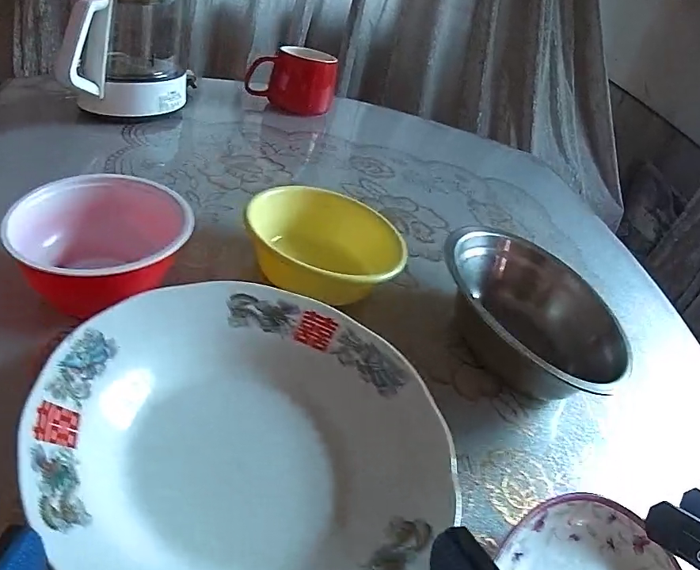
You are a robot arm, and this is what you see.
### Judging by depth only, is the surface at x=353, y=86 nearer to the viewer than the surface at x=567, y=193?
nope

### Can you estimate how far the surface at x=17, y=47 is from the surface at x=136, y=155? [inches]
59.4

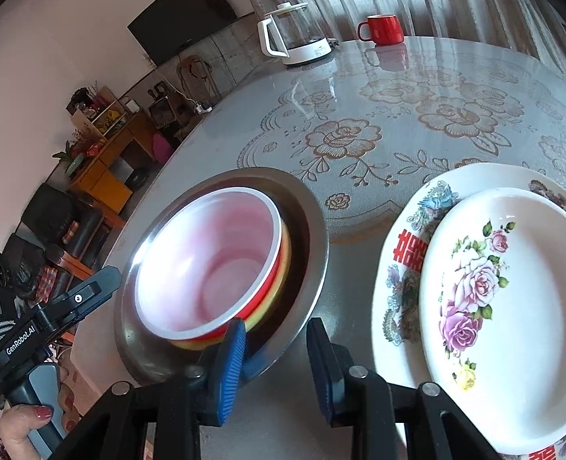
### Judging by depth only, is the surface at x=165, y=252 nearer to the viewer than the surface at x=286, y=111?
yep

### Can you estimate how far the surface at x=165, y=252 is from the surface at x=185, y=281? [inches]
1.1

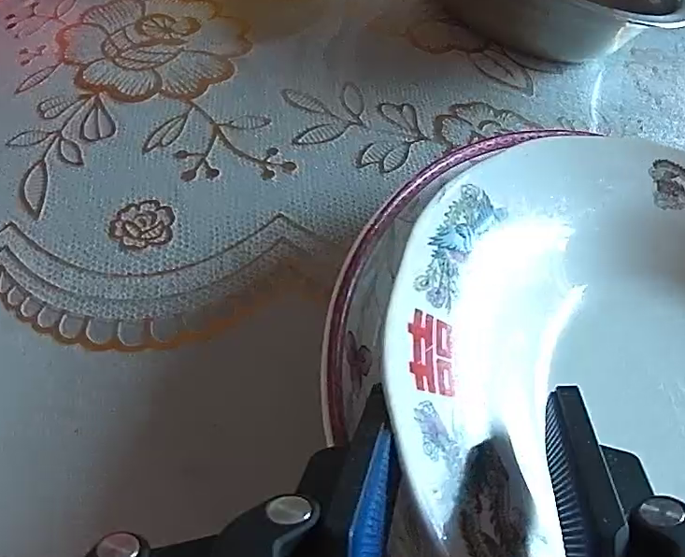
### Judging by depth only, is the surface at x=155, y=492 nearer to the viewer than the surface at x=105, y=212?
yep

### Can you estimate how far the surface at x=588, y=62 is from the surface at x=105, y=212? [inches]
9.9

